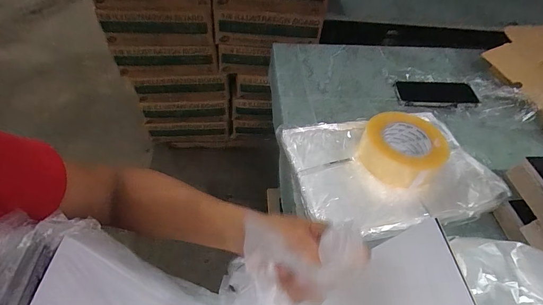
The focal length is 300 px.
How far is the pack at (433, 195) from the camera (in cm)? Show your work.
Edge pixels: (295, 208), (502, 179)
True size ≈ 35.2 cm
Apparent size = √((502 − 295)² + (208 − 179)²) = 209 px
Depth = focal length × true size ÷ apparent size = 300 × 35.2 ÷ 209 = 50.5 cm
